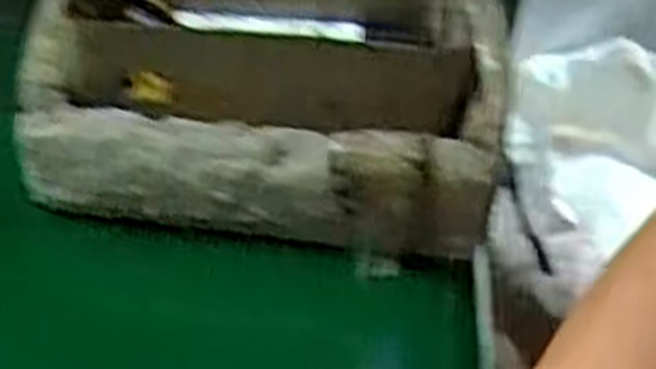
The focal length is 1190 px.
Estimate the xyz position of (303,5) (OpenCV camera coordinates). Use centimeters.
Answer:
(-1.2, -8.3, 56.3)

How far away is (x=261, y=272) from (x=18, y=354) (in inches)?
5.68

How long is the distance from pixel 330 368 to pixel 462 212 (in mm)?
93

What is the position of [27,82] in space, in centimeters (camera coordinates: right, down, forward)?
(-12.2, -4.1, 48.3)

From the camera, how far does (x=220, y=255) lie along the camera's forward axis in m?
0.501

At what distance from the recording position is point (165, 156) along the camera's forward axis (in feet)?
1.552

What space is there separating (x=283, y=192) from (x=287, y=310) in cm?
5.7

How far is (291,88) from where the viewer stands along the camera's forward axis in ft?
1.632

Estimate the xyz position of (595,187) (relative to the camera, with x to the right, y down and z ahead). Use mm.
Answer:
(186, 3, 839)

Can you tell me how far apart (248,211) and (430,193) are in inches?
2.92

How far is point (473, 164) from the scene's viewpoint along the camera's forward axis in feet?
1.567

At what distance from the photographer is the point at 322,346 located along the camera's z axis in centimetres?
51.1

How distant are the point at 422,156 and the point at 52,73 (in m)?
0.156

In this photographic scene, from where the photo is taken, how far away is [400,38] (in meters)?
0.580

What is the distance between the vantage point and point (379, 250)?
48.9 centimetres

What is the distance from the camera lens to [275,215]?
486 mm

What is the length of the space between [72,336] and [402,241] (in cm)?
16.9

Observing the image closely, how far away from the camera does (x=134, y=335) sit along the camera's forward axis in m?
0.542
